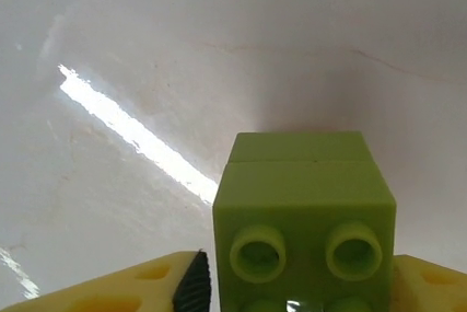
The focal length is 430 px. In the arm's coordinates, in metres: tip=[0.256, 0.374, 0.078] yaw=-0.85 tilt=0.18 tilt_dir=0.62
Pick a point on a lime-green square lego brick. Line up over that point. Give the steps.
Lime-green square lego brick: at (339, 146)
Spot straight below the gripper: (296, 272)
Gap right in the image ≈ 0.010 m
Gap up in the image ≈ 0.023 m
Image right, in the arm's axes = (cos(yaw), sin(yaw)) = (cos(-0.85), sin(-0.85)) = (0.660, -0.751)
Image up, in the arm's axes = (-sin(yaw), cos(yaw)) = (0.751, 0.660)
Move = gap right · image right + gap up · image up = 0.010 · (0.660, -0.751) + 0.023 · (0.751, 0.660) = (0.024, 0.008) m
New position = tip + move = (0.256, 0.374) + (0.024, 0.008) = (0.280, 0.382) m
Length of the move = √(0.024² + 0.008²) = 0.025 m
Lined up before the move (within 0.02 m)? 0.025 ≥ 0.02, so no
